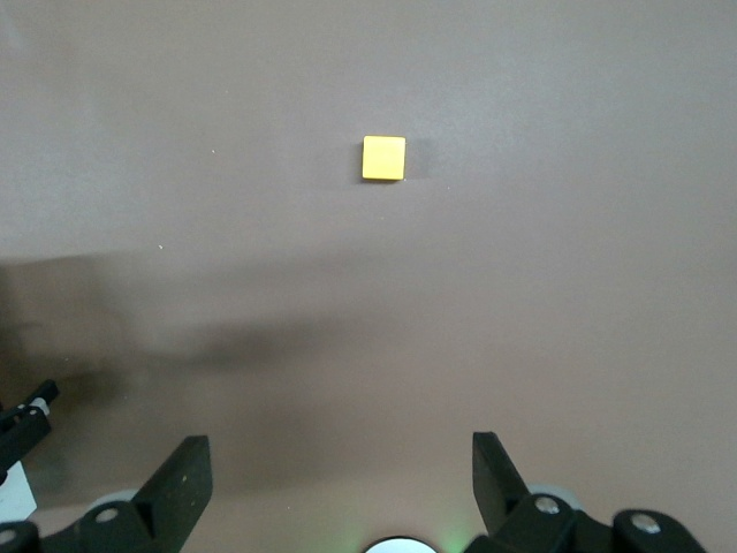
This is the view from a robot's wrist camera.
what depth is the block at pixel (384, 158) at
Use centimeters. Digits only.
54.3
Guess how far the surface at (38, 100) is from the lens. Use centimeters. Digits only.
58.1
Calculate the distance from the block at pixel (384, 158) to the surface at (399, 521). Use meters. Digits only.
0.554
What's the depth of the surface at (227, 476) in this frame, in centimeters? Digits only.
69.1
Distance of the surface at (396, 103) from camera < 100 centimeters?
Yes.
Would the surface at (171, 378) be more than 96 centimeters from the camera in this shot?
No.
